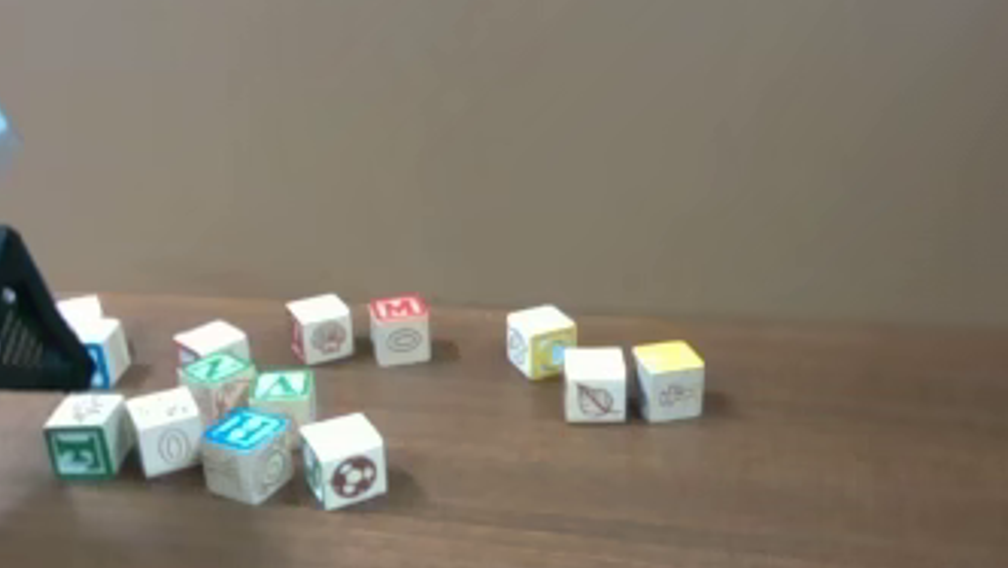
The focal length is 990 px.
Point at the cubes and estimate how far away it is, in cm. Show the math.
Pixel: (253, 438)
Endpoints: (247, 408), (247, 502)
Apparent size = 502 − 408 = 94 px
Physical size ≈ 4.3 cm
Depth = focal length × physical size ÷ apparent size = 990 × 4.3 ÷ 94 = 45.3 cm
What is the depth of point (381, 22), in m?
0.585
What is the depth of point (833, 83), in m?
0.561
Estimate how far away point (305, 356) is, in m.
0.574
